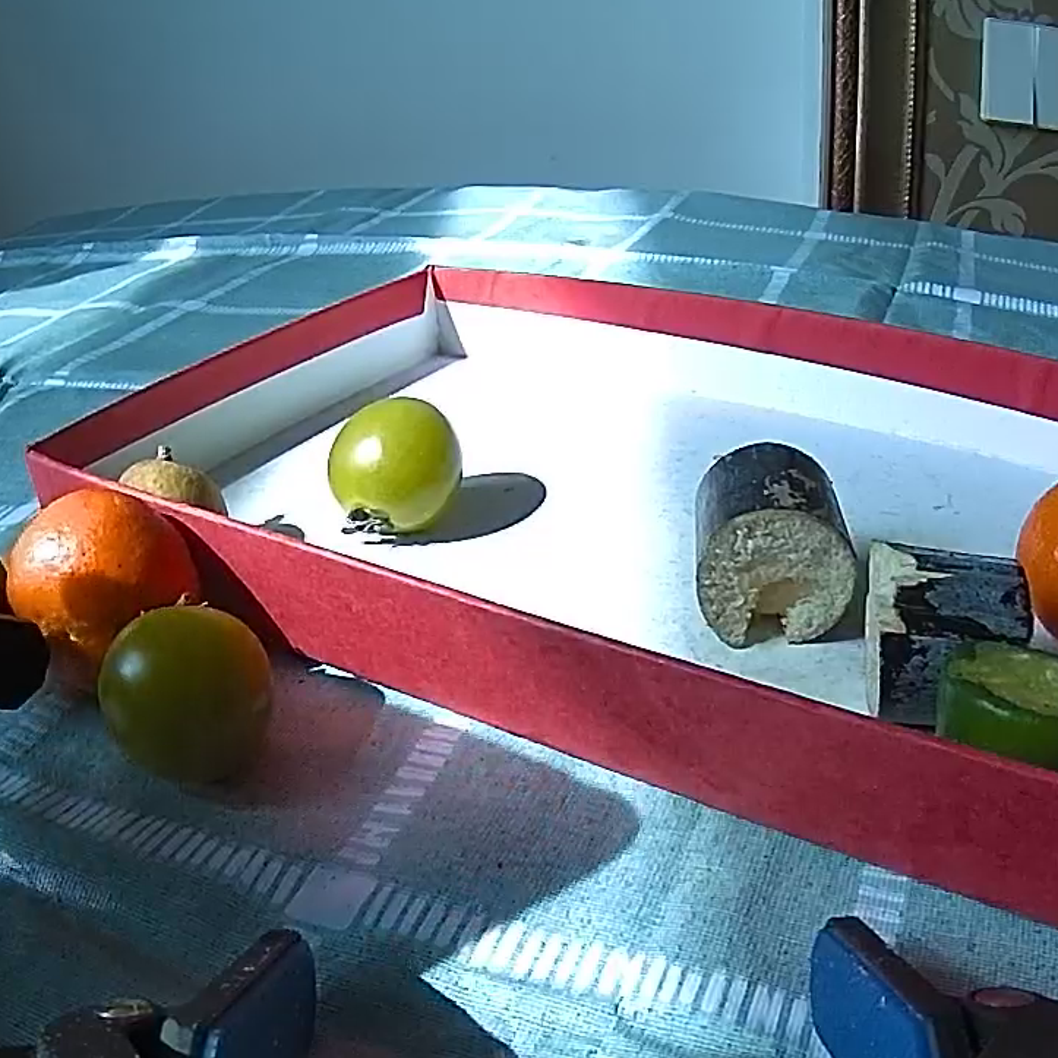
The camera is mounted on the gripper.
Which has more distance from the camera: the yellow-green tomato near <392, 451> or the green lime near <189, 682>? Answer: yellow-green tomato
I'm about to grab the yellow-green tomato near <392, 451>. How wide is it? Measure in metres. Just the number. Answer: 0.034
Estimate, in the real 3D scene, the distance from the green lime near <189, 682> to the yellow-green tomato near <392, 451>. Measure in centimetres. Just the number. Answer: 9.3
